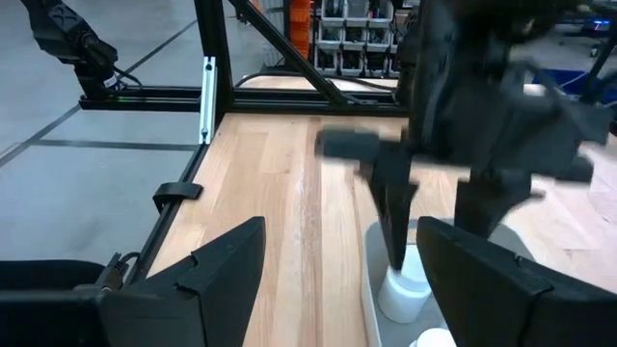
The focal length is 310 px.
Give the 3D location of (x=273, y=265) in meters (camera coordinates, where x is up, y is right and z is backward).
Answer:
(-0.098, -0.039, -0.336)

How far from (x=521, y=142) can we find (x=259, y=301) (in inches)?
10.09

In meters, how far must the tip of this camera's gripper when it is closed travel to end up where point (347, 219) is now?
0.29

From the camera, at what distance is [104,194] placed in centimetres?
157.9

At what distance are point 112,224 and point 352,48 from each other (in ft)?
5.91

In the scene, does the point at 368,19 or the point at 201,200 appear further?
the point at 368,19

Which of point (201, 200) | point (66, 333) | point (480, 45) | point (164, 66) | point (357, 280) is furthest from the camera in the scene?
point (164, 66)

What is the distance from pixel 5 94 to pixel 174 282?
3.38 m

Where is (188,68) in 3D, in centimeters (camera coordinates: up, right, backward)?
(90.9, -103.8, -267.0)

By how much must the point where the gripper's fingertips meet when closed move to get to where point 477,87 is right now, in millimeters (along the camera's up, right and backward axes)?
(71, 89, -75)

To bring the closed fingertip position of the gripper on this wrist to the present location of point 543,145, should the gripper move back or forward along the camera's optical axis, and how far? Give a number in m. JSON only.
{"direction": "forward", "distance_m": 0.042}

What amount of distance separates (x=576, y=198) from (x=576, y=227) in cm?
6.6

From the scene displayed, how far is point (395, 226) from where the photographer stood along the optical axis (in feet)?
0.71

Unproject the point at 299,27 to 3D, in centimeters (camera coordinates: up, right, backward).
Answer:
(112.5, -7.6, -237.5)

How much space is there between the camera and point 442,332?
0.21 m

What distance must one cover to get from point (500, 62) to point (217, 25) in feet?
1.47

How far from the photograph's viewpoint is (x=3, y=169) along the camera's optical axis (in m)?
1.72

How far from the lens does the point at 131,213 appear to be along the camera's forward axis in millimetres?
1476

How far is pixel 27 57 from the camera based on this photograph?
3.03 m

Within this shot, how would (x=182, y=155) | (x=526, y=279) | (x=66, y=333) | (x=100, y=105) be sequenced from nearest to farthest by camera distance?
(x=66, y=333) → (x=526, y=279) → (x=100, y=105) → (x=182, y=155)

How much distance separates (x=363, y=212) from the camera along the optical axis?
1.316ft

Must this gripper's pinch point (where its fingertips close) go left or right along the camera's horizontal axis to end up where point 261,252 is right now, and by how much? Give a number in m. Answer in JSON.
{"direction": "left", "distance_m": 0.026}

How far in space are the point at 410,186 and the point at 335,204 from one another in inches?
8.58

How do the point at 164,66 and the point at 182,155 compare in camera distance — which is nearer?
the point at 182,155

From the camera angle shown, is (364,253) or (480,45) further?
(364,253)

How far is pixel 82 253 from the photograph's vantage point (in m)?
1.29

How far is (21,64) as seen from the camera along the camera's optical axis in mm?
2902
